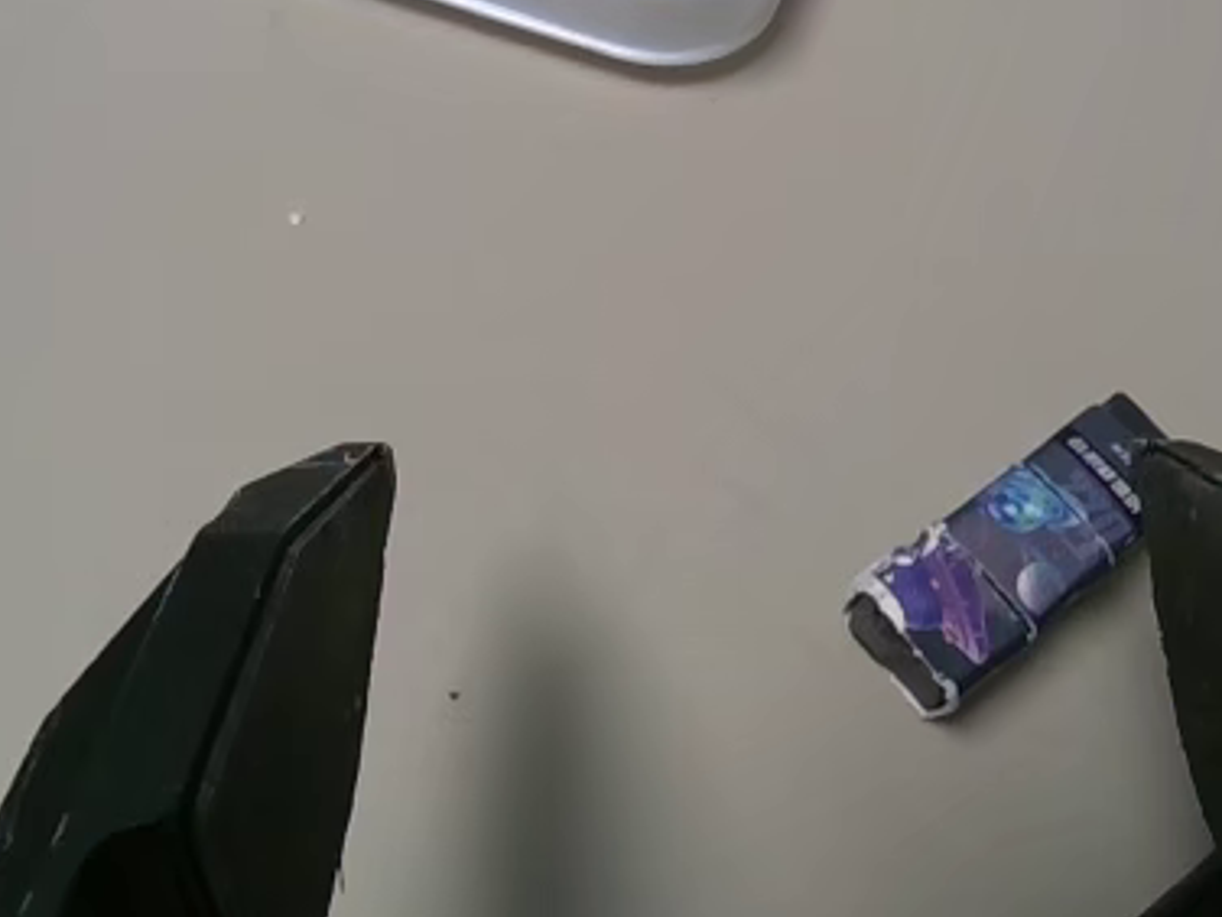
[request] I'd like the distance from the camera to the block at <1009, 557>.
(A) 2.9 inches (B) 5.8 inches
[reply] (B)
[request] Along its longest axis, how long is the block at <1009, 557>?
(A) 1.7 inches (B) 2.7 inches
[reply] (A)
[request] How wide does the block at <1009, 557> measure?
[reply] 0.6 inches
